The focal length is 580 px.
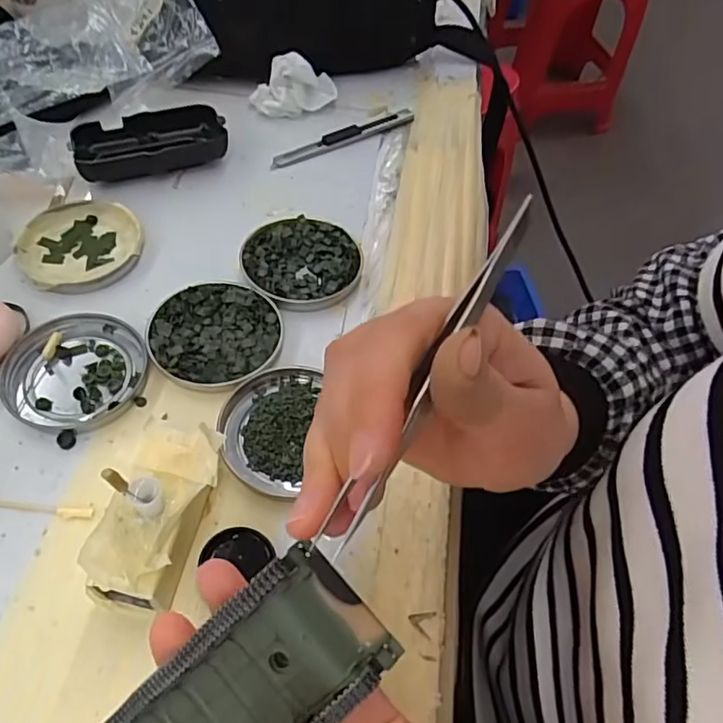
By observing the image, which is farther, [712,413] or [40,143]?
[40,143]

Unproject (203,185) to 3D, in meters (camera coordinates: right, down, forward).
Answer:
(-0.119, -0.128, 0.430)

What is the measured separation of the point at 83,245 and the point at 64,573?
0.738ft

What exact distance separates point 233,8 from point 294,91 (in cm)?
12.8

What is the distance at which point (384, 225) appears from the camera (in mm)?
423

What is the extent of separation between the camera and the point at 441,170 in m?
0.464

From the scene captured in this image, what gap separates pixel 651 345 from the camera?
336mm

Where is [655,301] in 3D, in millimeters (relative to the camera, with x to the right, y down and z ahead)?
(167, -33, 355)

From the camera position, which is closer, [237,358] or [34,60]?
[237,358]

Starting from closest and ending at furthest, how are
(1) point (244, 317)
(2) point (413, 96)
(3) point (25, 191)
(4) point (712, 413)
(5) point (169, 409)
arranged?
(4) point (712, 413) → (5) point (169, 409) → (1) point (244, 317) → (3) point (25, 191) → (2) point (413, 96)

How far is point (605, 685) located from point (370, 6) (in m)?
0.548

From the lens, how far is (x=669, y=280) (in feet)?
1.146

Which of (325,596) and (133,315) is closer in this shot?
(325,596)

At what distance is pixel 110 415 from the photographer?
30.6 centimetres

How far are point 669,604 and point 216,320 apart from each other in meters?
0.268

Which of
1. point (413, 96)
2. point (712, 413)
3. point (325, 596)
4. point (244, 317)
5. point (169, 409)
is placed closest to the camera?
point (325, 596)

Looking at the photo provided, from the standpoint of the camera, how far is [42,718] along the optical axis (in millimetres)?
220

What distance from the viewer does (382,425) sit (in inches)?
6.22

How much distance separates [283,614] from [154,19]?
500mm

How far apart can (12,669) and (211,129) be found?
0.387m

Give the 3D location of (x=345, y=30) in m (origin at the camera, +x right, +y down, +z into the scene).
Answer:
(-0.019, -0.302, 0.558)

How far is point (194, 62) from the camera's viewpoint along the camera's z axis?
0.471 metres

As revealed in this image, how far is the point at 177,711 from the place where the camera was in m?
0.163
